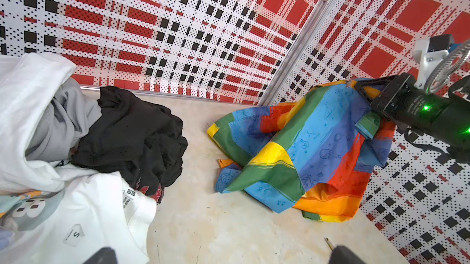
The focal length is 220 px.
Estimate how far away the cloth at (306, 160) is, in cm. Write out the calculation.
Physical size ≈ 34.8 cm
Edge pixels: (215, 188), (392, 134)
Size in the image = √((392 − 215)² + (188 − 134)²) = 185 px
Distance from the camera = focal length × physical size ÷ size in the image = 220 × 34.8 ÷ 185 = 41.4 cm
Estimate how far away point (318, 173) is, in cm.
42.8
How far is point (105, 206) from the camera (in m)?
0.26
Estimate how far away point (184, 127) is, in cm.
56.7
